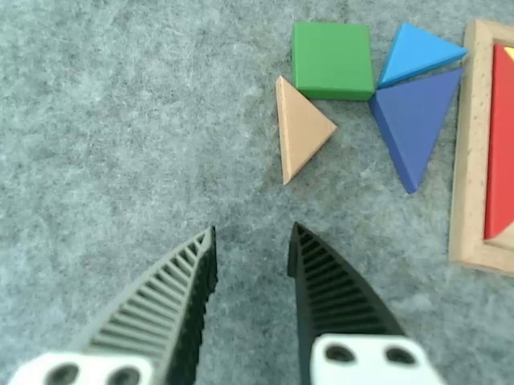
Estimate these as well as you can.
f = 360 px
[request] A vertical line starts at the photo's centre and slides sideways. To cross the blue triangle at (409, 110) before reaching a side edge, which way should it slide, right or left?
[reply] right
[request] In a horizontally flipped copy of this photo, which side would the blue triangle at (409, 110) be on compared with the tan triangle at (306, 128), left or right?
[reply] left
[request] Calling sorted(objects, key=lambda o: o.y) on pixel coordinates with y pointing down, which is first, the green square or the tan triangle at (306, 128)?
[reply] the green square
